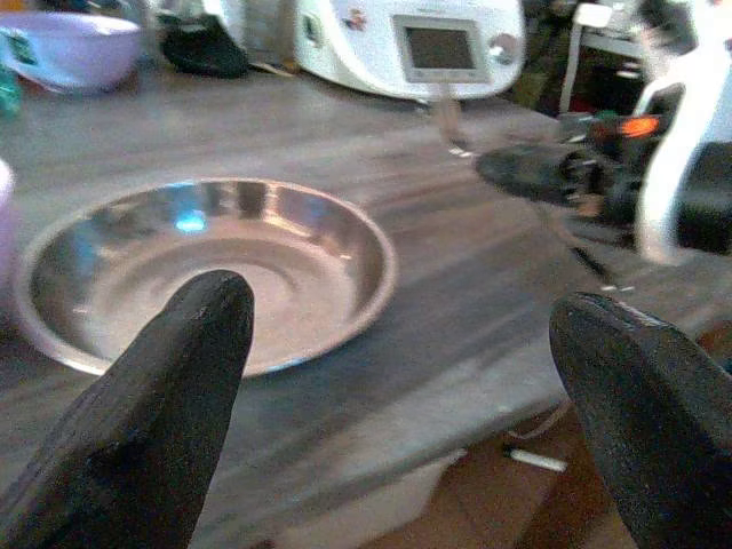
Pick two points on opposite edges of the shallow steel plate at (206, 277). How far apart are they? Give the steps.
True size ≈ 15.7 cm
Edge pixels: (15, 277), (396, 277)
Apparent size = 396 - 15 = 381 px
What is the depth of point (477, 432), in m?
0.19
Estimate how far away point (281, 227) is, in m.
0.27
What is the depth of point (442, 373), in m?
0.21
